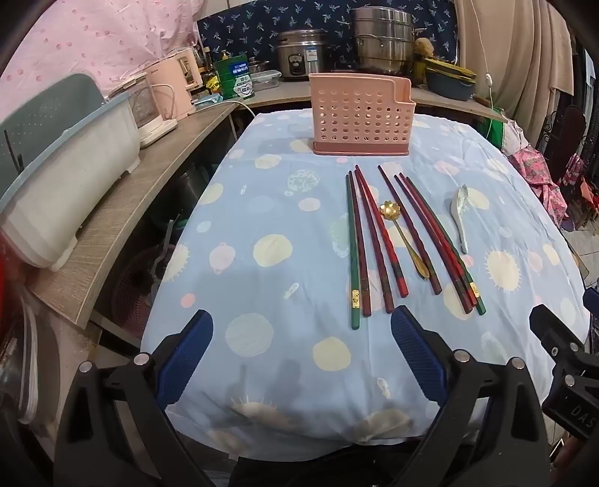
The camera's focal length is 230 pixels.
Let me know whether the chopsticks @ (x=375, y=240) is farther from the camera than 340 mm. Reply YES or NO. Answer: NO
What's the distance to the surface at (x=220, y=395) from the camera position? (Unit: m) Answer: 0.166 m
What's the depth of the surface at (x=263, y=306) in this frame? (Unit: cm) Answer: 22.3 cm
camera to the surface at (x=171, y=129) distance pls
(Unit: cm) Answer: 53.9 cm
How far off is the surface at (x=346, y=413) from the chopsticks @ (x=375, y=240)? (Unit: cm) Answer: 18.6 cm
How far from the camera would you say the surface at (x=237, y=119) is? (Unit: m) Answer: 0.761 m
